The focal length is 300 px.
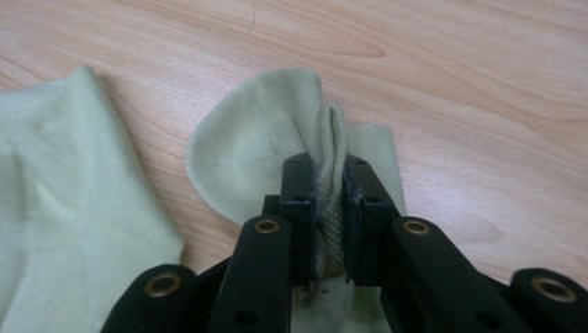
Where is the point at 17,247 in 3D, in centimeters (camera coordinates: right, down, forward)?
(-10.3, 3.0, 11.2)

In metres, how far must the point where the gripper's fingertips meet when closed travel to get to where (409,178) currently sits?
0.041

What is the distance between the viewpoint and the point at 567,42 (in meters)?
0.146

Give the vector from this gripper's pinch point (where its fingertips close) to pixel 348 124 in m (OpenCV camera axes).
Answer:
(0.014, -0.024, 0.012)

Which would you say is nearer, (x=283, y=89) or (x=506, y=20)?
(x=283, y=89)

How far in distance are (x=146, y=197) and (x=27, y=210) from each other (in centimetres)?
6.1

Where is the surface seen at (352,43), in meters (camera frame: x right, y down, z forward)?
(0.028, -0.059, 0.144)

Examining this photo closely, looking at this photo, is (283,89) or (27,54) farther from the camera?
(27,54)

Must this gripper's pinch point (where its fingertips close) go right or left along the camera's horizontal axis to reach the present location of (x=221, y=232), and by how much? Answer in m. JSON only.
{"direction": "left", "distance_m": 0.035}

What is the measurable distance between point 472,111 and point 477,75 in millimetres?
20

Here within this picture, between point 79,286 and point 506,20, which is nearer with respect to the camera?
point 79,286

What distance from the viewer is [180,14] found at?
0.486ft

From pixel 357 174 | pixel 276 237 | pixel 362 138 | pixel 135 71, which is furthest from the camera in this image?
pixel 135 71

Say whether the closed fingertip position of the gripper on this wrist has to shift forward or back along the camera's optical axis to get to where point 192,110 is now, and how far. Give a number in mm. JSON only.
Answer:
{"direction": "forward", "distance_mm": 19}

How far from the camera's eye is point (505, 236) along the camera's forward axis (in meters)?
0.118

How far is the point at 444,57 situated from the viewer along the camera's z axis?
0.142 metres

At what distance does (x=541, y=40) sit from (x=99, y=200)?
7.97 inches

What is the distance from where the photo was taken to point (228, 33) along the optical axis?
145 mm

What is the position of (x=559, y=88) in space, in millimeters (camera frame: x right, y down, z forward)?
(123, -36, 139)

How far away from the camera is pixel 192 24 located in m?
0.146

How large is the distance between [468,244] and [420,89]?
6.9 cm

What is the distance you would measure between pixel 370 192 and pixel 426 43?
0.105 meters

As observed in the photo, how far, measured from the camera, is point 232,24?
5.76 inches

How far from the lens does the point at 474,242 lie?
0.117m

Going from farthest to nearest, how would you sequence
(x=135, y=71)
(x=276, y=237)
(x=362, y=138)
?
(x=135, y=71) > (x=362, y=138) > (x=276, y=237)

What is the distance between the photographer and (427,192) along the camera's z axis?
122mm

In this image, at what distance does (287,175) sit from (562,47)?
0.157 m
